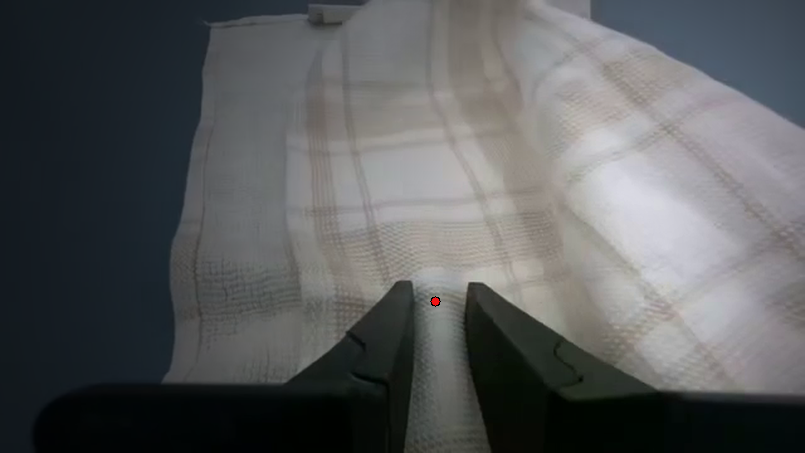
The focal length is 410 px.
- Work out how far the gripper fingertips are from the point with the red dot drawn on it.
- approx 0.4 cm
